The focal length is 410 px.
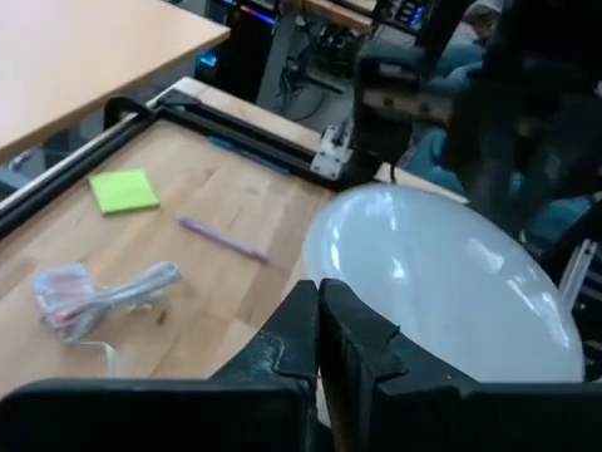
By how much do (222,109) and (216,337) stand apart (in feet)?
1.586

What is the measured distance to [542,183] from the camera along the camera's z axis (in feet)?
0.577

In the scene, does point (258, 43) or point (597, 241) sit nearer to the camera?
point (597, 241)

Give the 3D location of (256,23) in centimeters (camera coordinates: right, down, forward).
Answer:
(-23.4, -105.7, 211.2)

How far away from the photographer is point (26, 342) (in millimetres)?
370

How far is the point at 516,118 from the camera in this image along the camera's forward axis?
7.37 inches

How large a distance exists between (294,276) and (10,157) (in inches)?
18.02

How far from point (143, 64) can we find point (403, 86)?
0.808m

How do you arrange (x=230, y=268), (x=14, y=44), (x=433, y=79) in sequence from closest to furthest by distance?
(x=433, y=79) < (x=230, y=268) < (x=14, y=44)

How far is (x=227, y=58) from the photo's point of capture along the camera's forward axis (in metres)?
2.249

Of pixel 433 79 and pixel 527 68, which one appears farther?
pixel 433 79

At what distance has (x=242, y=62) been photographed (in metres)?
2.225

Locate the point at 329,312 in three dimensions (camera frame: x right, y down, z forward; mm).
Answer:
(6, 18, 85)

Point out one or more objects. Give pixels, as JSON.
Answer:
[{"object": "lightbulb", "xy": [444, 283]}]

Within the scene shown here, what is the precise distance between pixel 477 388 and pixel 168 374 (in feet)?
1.341

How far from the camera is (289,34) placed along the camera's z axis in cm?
204.2

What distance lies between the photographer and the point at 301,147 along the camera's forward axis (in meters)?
0.752

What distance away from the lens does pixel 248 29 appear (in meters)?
2.138
